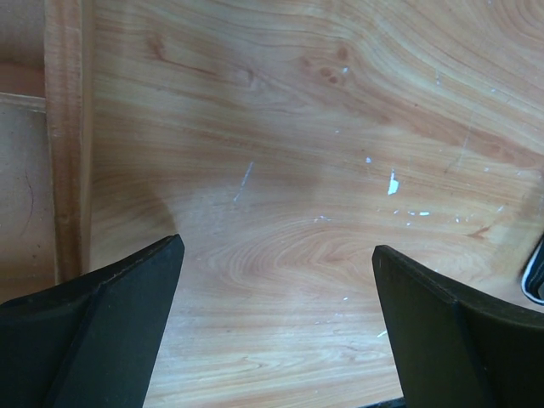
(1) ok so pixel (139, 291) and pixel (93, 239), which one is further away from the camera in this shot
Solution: pixel (93, 239)
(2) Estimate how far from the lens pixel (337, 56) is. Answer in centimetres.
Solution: 15
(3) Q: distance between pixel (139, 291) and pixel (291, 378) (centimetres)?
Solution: 19
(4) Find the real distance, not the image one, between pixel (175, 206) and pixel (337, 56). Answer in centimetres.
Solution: 10
